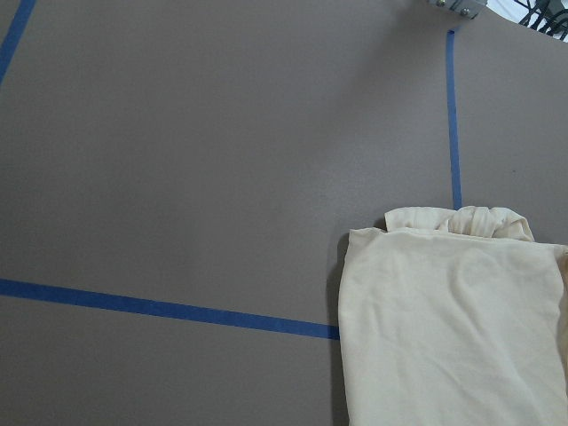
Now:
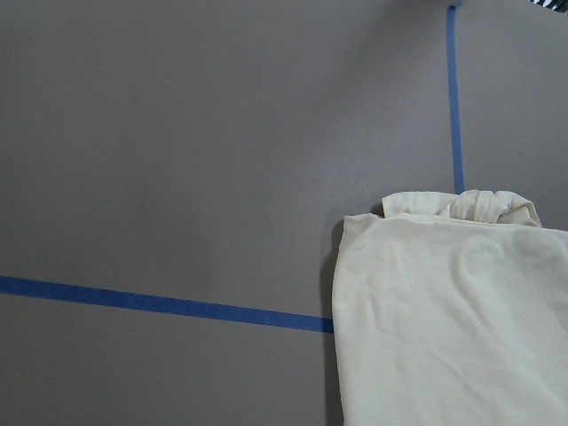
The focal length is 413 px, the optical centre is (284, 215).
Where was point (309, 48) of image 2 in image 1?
[317, 70]
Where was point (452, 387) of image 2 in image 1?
[449, 391]
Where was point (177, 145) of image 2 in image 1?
[195, 161]
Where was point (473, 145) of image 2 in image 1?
[470, 162]
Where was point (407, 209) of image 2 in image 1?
[409, 224]
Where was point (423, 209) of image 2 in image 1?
[424, 223]
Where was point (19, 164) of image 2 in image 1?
[49, 178]
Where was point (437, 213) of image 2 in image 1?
[436, 228]
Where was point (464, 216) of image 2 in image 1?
[461, 231]
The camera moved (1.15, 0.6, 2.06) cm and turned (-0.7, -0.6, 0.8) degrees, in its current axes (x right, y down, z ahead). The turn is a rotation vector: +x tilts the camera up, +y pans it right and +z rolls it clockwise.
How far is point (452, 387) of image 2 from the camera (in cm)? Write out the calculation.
Match in image 1: (449, 391)
Lens distortion: small
Without the rotation = (449, 391) rotated by (0.7, 0.6, -0.8) degrees = (456, 383)
Shift in x = 456 - 452 = 4 px, too small to triangulate
Depth ≈ 29.5 cm
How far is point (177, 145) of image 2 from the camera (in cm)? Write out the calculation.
Match in image 1: (195, 161)
Lens distortion: small
Without the rotation = (195, 161) rotated by (0.7, 0.6, -0.8) degrees = (199, 157)
Shift in x = 199 - 177 = 22 px
Pixels from centre = 199 - 284 = -85 px
Depth = (focal length * move right - pixels from centre * move ahead) / shift = (413 * 1.15 - (-85) * 2.06) / 22 = (474.95 - (-175.1)) / 22 = 650.05 / 22 = 29.5 cm
